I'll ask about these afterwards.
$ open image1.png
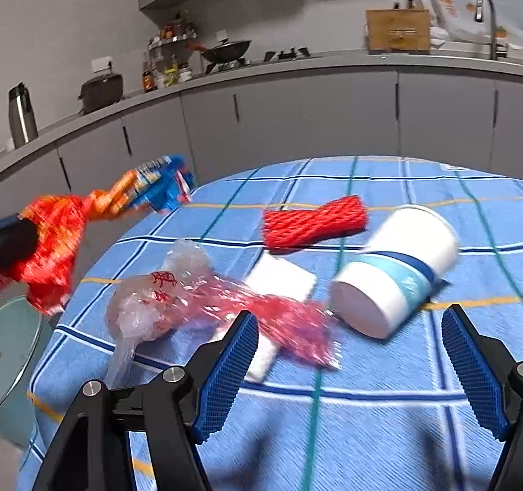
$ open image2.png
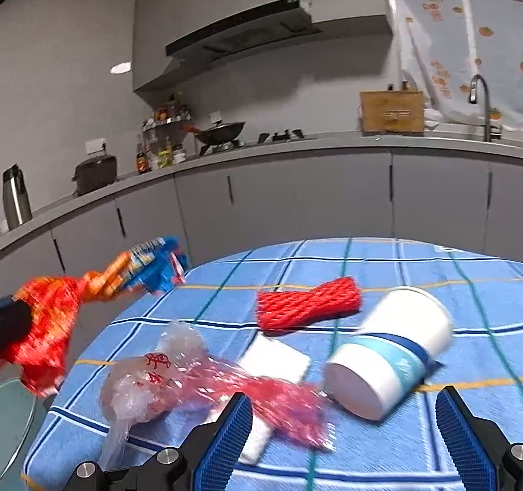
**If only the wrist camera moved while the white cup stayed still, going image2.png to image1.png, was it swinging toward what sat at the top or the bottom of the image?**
The bottom.

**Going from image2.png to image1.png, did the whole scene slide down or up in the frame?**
Up.

